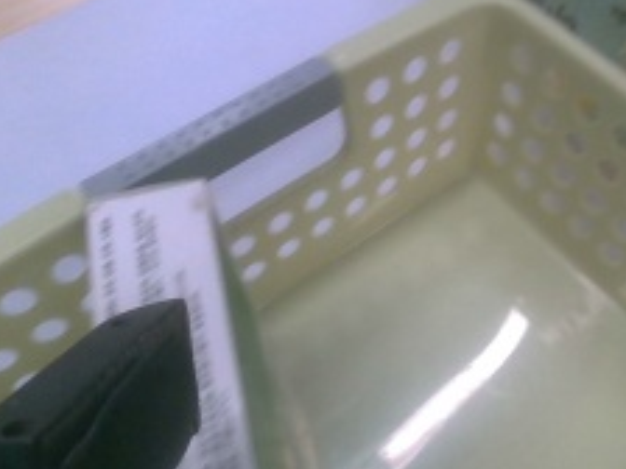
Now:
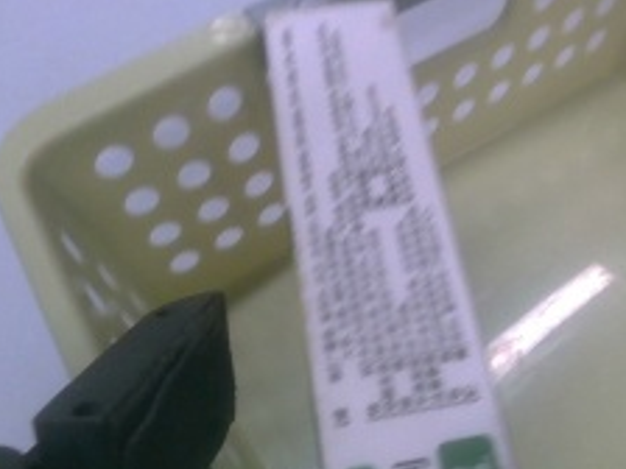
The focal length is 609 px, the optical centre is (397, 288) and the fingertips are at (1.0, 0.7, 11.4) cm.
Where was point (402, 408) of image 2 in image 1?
out of view
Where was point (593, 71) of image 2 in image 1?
[450, 172]
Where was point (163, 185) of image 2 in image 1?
[17, 345]
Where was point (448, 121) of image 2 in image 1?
[309, 238]
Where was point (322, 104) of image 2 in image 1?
[135, 293]
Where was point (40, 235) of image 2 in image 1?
out of view
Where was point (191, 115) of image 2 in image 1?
[36, 284]
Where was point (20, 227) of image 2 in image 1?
out of view
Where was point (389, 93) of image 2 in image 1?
[197, 277]
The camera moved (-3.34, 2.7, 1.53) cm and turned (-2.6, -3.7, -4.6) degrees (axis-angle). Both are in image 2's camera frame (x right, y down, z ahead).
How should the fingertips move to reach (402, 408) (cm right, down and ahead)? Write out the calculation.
In image 1: out of view, so can't triangulate
Depth by eye ≈ 9.3 cm
Right of the camera = (x − centre x) × depth ÷ focal length = (402 − 397) × 9.3 ÷ 609 = 0.1 cm
Down from the camera = (y − centre y) × depth ÷ focal length = (408 − 288) × 9.3 ÷ 609 = 1.8 cm
Offset = (right, down, depth) − fingertips = (0.1, 1.8, 9.3) − (1.0, 0.7, 11.4) = (-0.9, 1.1, -2.1) cm
Between the fingers? yes
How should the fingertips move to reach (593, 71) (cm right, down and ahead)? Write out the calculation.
In image 1: (450, 172)
Lens distortion: small
Without the rotation = (450, 172) rotated by (2.6, 3.7, 4.6) degrees = (501, 148)
Shift in x = 501 − 593 = -92 px
Pixels from centre = 501 − 397 = 104 px
Depth = (focal length × move right − pixels from centre × move ahead) ÷ shift = (609 × (-3.34) − 104 × 1.53) ÷ (-92) = (-2034.06 − 159.12) ÷ (-92) = -2193.18 ÷ (-92) = 23.8 cm
Right of the camera = (x − centre x) × depth ÷ focal length = (593 − 397) × 23.8 ÷ 609 = 7.7 cm
Down from the camera = (y − centre y) × depth ÷ focal length = (71 − 288) × 23.8 ÷ 609 = -8.5 cm
Offset = (right, down, depth) − fingertips = (7.7, -8.5, 23.8) − (1.0, 0.7, 11.4) = (6.7, -9.2, 12.4) cm
Between the fingers? no
